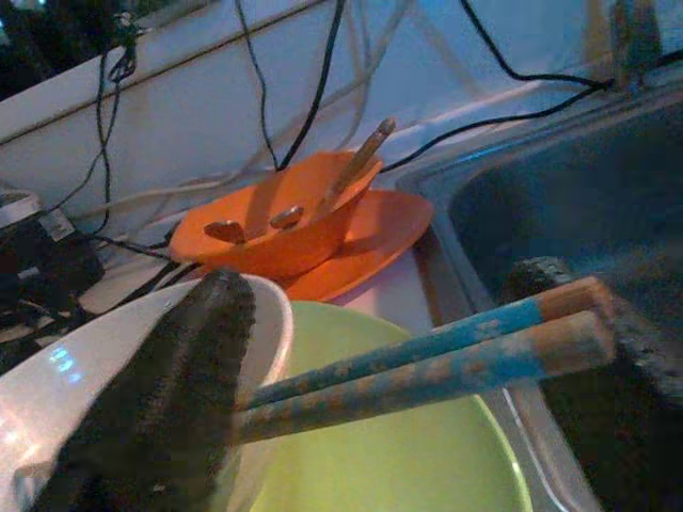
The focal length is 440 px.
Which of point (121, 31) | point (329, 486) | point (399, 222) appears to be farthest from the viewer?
point (121, 31)

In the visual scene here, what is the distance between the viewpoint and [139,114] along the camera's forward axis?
503mm

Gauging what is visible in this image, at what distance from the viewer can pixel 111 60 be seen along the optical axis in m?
0.471

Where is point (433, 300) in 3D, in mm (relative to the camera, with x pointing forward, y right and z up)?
(261, 53, -27)

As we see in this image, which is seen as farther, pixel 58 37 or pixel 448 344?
pixel 58 37

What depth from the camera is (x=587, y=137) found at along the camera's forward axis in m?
0.422

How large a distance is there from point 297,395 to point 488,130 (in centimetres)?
47.9

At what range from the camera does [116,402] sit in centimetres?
6.2

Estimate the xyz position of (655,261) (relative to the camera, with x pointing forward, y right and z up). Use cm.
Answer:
(44.9, 32.4, -0.6)

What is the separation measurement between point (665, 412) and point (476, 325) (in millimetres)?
26

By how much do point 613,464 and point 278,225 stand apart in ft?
0.731

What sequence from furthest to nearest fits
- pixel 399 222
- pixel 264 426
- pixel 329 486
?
pixel 399 222 > pixel 329 486 > pixel 264 426

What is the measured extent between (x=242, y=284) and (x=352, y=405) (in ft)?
0.124

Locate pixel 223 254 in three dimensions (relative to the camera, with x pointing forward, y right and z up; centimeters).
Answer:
(30.1, -8.5, 0.1)

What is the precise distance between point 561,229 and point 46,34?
650mm

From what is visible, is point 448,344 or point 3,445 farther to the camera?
point 3,445

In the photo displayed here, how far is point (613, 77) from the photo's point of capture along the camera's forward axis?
1.498ft

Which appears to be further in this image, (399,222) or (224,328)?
(399,222)

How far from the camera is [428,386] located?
66mm

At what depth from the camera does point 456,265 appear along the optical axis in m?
0.290

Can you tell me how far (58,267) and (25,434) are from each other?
0.385m

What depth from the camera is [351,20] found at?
44.4 centimetres

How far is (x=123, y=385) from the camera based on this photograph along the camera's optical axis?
0.210 ft
